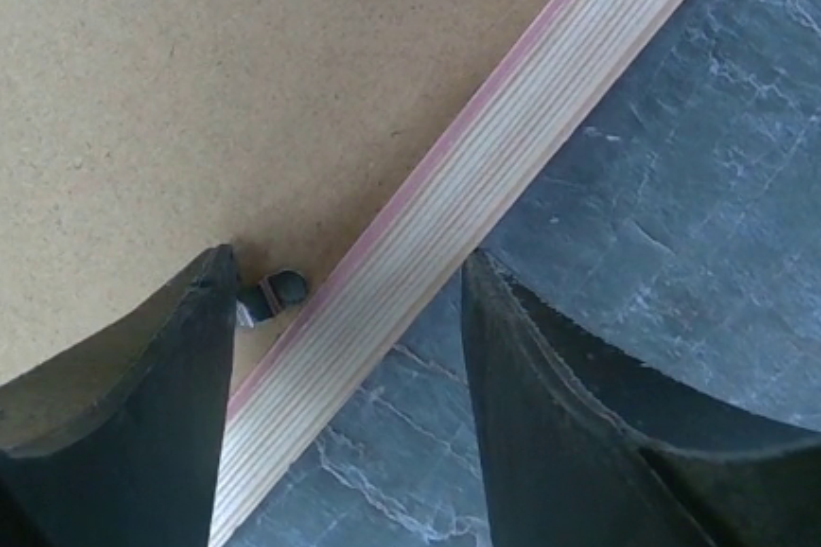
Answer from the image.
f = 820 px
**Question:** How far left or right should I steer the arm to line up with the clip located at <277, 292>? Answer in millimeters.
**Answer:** 14 left

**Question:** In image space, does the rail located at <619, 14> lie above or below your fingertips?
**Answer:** above

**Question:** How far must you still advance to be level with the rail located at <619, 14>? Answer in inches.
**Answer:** 1.3

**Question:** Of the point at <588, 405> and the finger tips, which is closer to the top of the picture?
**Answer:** the finger tips

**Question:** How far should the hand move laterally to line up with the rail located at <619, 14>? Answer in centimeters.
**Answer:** 4.9 right

